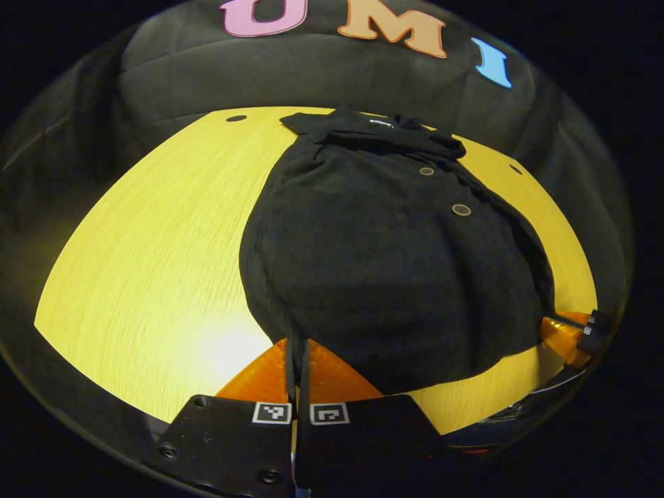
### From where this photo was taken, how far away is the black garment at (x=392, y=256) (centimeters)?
Approx. 19 cm.

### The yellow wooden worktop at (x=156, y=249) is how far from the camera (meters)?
Approx. 0.17 m.

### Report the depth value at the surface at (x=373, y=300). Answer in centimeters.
Approx. 16 cm.

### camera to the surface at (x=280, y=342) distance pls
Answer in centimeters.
Approx. 13 cm.

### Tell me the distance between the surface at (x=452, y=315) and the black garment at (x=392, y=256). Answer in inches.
Approx. 3 in.

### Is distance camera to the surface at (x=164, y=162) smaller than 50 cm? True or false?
True.

